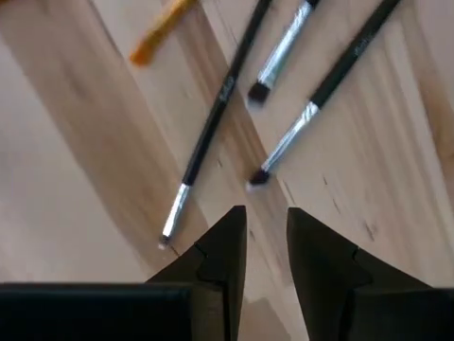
Horizontal and vertical move so the jaws point at the orange-handled brush seen at (x=167, y=20)?
2 inches to the left; 3 inches up
Is the orange-handled brush seen at (x=167, y=20) beyond where the jaws end up after a 1 inch advance along their pointing direction?
Yes
Would you say the metal ferrule seen at (x=310, y=112) is left or right of the gripper?
Right
